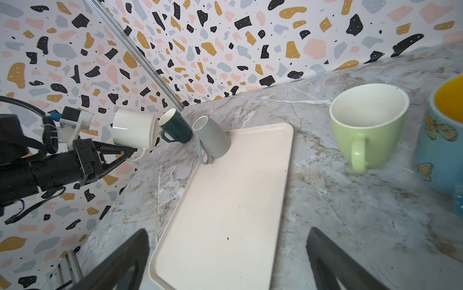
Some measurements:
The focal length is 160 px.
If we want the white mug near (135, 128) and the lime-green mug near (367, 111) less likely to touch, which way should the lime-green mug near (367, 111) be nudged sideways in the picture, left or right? right
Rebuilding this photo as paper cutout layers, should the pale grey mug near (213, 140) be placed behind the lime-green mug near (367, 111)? yes
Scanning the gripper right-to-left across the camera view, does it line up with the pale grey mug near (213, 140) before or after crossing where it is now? after
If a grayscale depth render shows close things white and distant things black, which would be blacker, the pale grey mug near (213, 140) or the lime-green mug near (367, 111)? the pale grey mug
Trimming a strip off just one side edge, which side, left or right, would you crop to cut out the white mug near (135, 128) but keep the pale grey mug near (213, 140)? left
